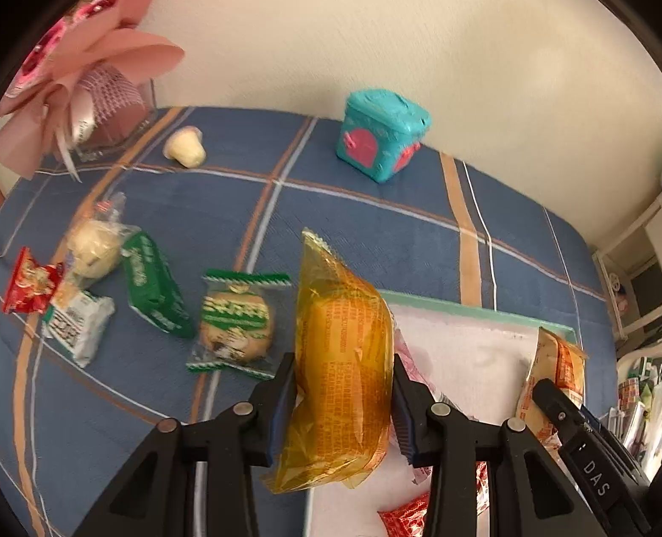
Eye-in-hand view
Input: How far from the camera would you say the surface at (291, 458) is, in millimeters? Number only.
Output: 84
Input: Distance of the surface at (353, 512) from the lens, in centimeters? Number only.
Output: 12.3
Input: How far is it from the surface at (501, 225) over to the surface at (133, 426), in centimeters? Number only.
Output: 45.6
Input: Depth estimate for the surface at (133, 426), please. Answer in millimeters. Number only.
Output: 125
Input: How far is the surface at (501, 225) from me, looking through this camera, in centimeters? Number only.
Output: 30.0
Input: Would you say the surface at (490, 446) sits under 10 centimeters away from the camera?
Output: yes
